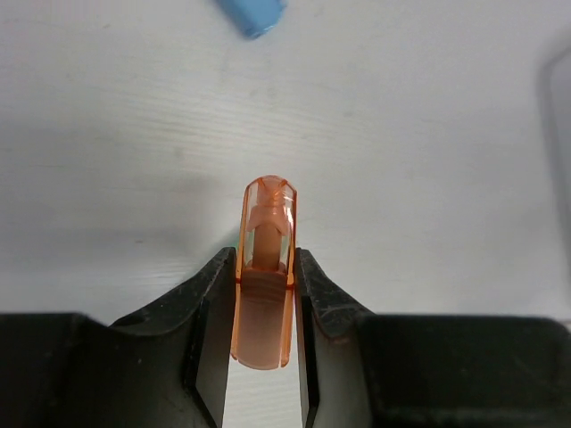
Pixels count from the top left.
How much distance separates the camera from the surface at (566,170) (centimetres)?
~32.7 centimetres.

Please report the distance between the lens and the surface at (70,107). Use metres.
~0.166 metres.

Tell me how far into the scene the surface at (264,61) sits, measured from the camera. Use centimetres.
~20.0 centimetres.

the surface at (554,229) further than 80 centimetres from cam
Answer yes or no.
No.

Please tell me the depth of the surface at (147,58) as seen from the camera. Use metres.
~0.175 metres.

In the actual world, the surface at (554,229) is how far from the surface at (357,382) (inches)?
~16.4 inches.

